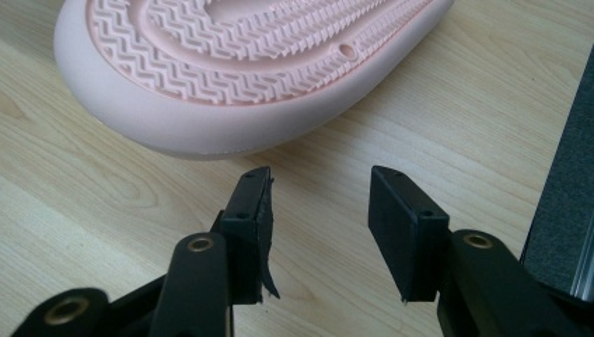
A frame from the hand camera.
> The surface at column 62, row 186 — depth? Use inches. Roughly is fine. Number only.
8
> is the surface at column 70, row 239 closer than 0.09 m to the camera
Nope.
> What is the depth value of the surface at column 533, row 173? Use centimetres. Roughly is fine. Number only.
20
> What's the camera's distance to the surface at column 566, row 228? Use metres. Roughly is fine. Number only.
0.81
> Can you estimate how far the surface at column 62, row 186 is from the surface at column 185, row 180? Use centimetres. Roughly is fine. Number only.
8
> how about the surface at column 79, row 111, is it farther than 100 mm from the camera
Yep.
